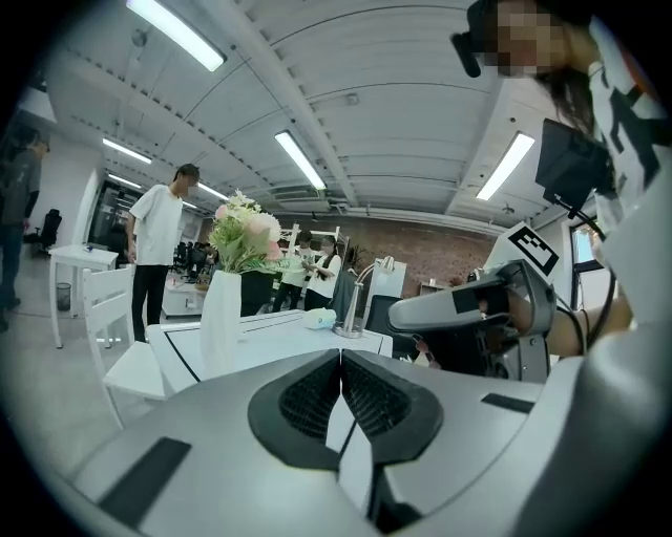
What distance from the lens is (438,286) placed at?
2.66 m

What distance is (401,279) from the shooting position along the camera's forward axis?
95.87 inches

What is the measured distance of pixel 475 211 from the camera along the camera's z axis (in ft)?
7.95

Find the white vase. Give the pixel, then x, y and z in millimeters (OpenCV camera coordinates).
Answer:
[218,320], at (-193, 81, 217)

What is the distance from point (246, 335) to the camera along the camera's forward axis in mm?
462

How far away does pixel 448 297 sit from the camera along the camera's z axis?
113 mm

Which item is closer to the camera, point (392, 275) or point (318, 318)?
point (318, 318)

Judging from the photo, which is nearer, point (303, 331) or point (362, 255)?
point (303, 331)

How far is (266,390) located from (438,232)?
3548 mm

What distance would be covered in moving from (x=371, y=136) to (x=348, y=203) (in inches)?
63.55

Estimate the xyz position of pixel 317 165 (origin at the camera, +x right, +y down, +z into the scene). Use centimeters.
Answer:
(-35.0, -183.6, 243.9)

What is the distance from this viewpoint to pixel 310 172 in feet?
6.95

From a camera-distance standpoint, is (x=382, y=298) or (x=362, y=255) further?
(x=362, y=255)

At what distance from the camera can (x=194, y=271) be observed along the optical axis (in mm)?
3011

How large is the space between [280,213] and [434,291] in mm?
4198

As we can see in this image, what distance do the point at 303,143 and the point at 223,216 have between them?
250.9 cm

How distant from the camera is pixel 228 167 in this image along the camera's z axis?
2653 millimetres

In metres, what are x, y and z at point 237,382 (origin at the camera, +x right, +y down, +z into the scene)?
(-0.057, 0.063, 0.070)
